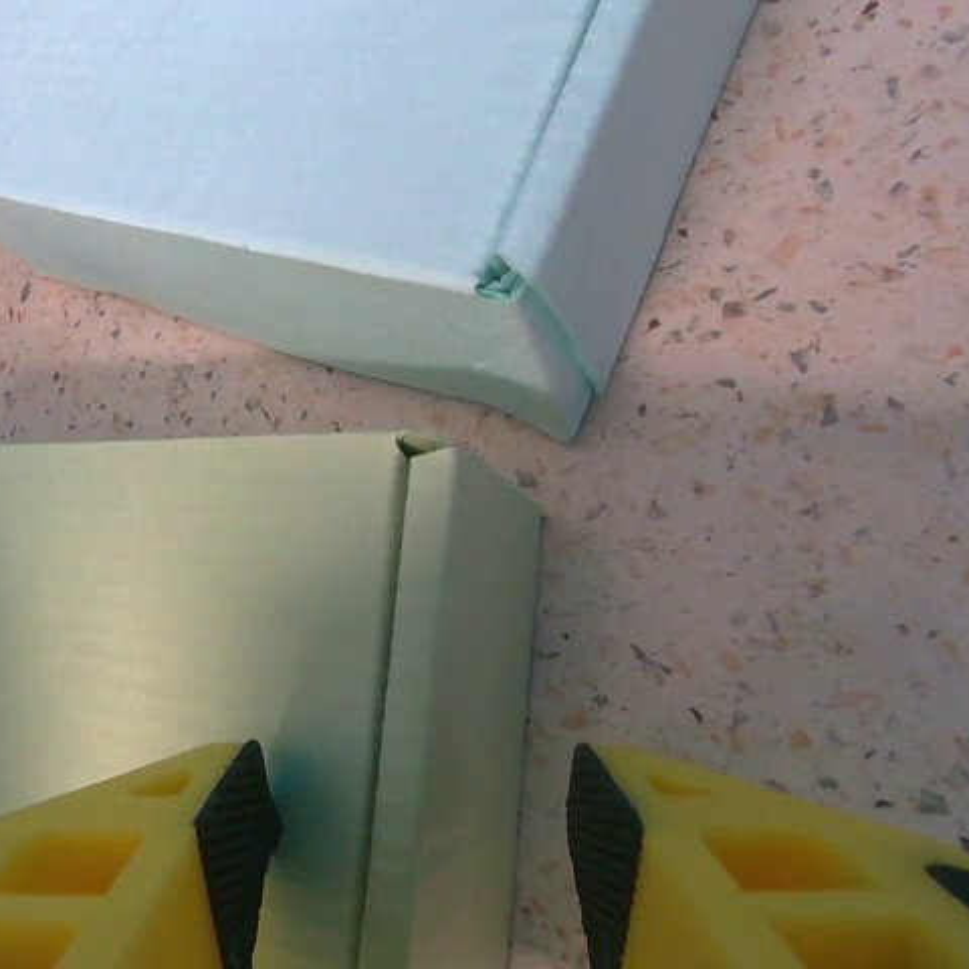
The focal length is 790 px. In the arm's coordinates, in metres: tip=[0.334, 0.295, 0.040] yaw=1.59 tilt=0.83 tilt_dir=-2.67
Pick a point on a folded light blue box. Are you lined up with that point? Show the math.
Folded light blue box: at (283, 142)
Going straight down, the gripper lands at: (418, 786)
Offset right in the image ≈ -0.013 m
Offset up in the image ≈ 0.086 m
Image right, in the arm's axes = (cos(yaw), sin(yaw)) = (cos(1.59), sin(1.59)) = (-0.019, 1.000)
Image up, in the arm's axes = (-sin(yaw), cos(yaw)) = (-1.000, -0.019)
Move = offset right × image right + offset up × image up = -0.013 × (-0.019, 1.000) + 0.086 × (-1.000, -0.019) = (-0.086, -0.015) m
Target = tip + move = (0.334, 0.295) + (-0.086, -0.015) = (0.248, 0.280) m
Length of the move = √((-0.086)² + (-0.015)²) = 0.087 m
Lined up (within 0.02 m)? 0.087 ≥ 0.02, so no
